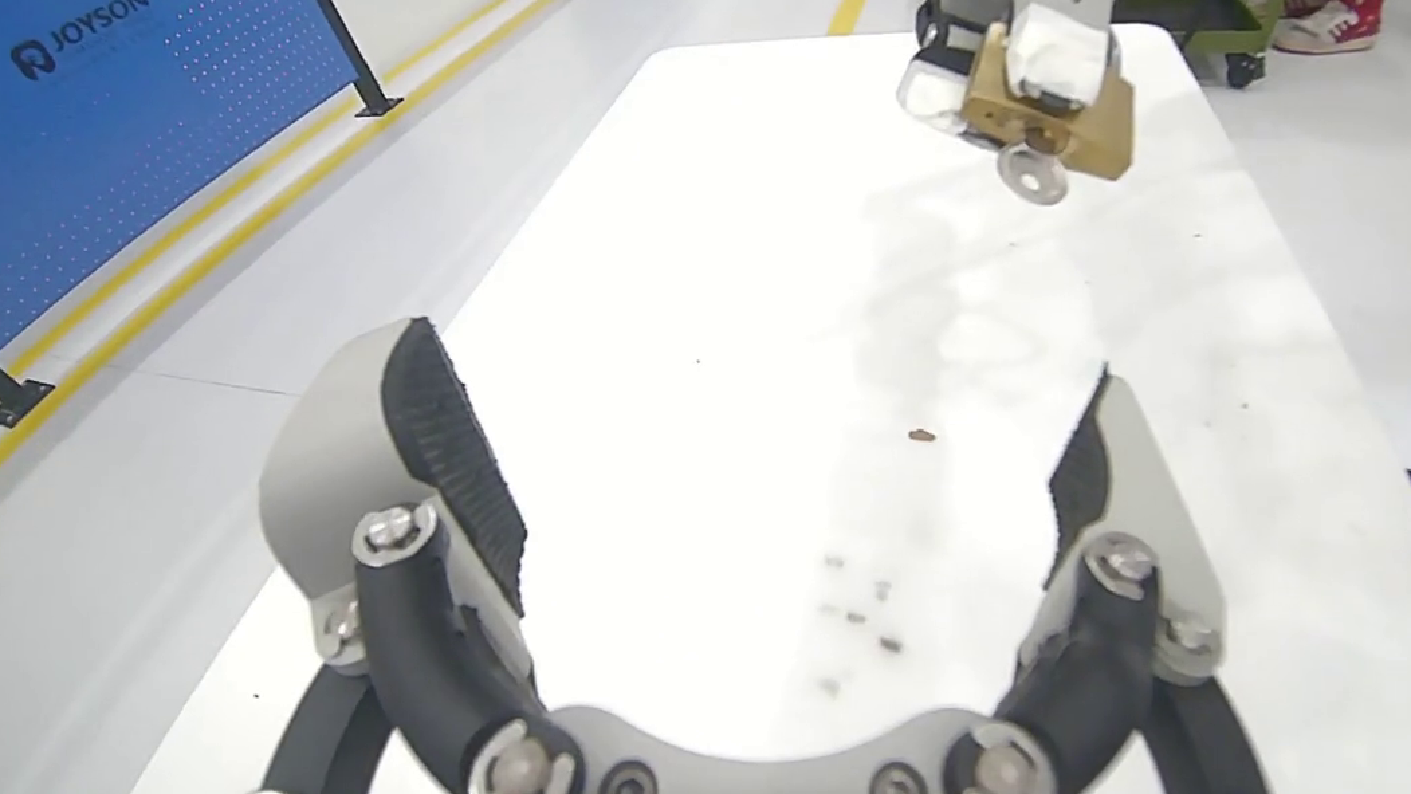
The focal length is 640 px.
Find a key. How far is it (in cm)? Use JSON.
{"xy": [1032, 176], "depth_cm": 15.3}
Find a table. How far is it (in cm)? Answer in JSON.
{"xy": [722, 192], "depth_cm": 55.6}
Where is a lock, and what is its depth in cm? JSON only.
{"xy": [1104, 132], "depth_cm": 15.9}
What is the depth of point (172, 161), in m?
1.724
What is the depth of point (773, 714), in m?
0.267
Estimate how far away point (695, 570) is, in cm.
31.8
